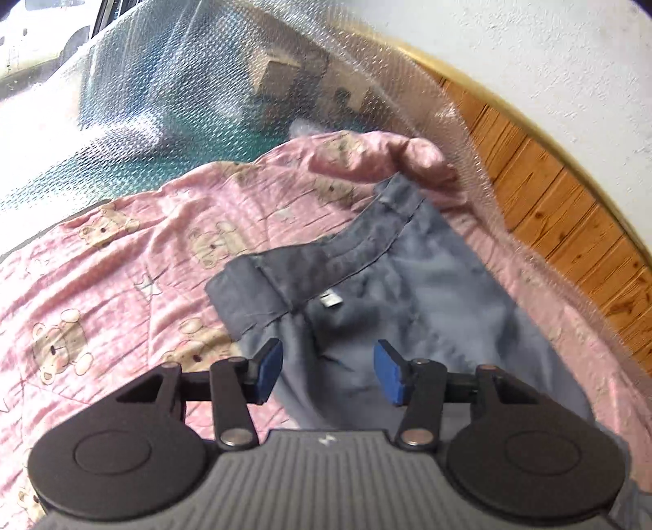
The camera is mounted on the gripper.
Question: How far into the scene is the pink bear-print quilt located at (122,277), counting from the camera in m? No need to be exact.
Answer: About 0.22 metres

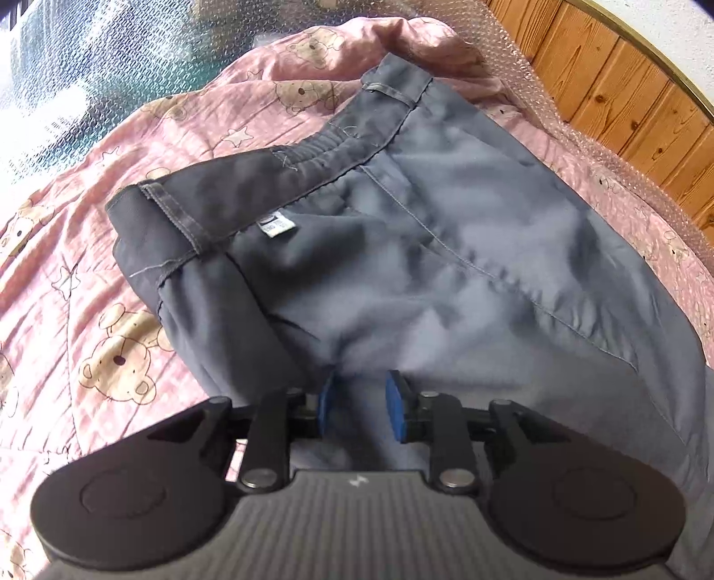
Question: How far into the scene is the pink bear-print quilt located at (89,285), counting from the camera in m? No need to be exact.
Answer: About 0.16 metres

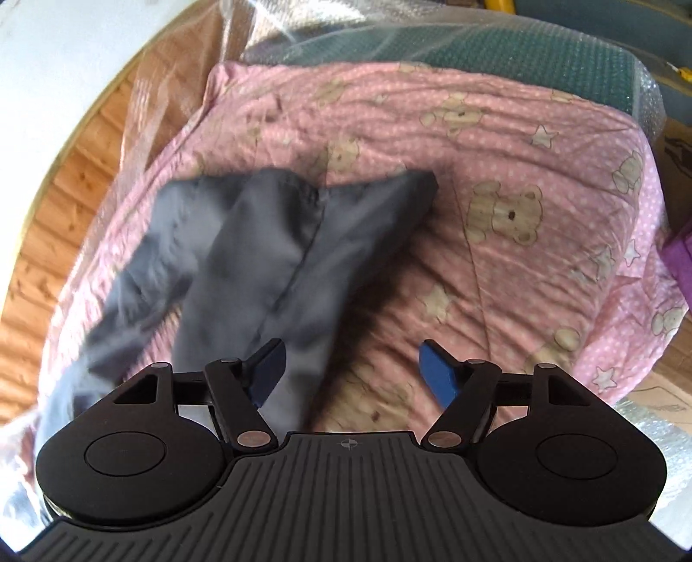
Question: How far into the scene is the pink bedspread located at (498,143), counting from the camera in m? No need to be exact.
Answer: About 0.24 metres

